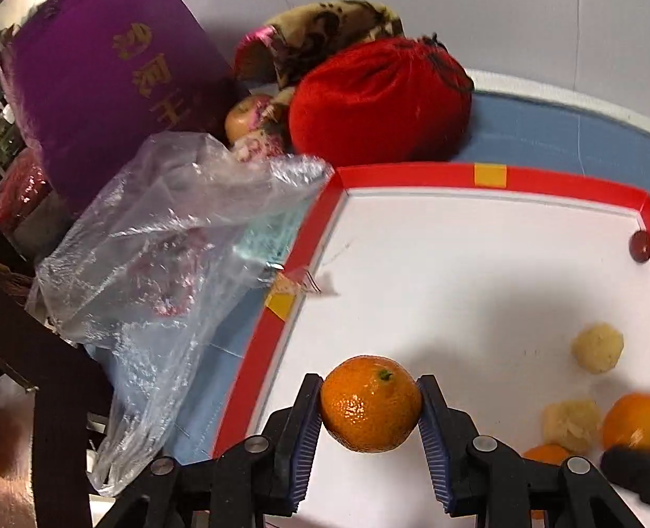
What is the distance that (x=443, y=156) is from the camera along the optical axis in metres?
0.250

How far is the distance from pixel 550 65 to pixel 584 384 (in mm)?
362

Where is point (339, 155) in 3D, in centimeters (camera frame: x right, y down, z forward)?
(1.0, -8.9, 25.4)

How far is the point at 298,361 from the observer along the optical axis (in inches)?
7.43

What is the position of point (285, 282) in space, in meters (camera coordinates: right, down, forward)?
(-0.024, 0.011, 0.198)

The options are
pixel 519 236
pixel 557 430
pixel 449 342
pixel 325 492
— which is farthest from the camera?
pixel 519 236

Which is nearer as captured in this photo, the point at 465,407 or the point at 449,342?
the point at 465,407

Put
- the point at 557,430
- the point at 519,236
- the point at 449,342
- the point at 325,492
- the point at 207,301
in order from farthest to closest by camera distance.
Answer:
the point at 207,301
the point at 519,236
the point at 449,342
the point at 325,492
the point at 557,430

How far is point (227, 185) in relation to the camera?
25.1 centimetres

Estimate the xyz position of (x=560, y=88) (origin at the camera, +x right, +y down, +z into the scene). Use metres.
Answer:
(0.266, -0.222, 0.265)

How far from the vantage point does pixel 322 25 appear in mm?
257

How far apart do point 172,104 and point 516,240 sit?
353mm

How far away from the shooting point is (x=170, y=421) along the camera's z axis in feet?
0.600

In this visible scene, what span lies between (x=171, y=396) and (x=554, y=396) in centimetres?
23.3

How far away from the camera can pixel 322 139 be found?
256mm

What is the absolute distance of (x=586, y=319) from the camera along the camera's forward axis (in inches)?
5.49

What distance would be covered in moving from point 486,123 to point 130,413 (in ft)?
1.315

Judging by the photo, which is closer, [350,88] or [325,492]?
[325,492]

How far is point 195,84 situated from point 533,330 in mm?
398

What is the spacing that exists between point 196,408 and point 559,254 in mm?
267

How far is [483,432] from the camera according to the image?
12.8 cm

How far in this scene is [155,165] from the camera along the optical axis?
0.273 meters
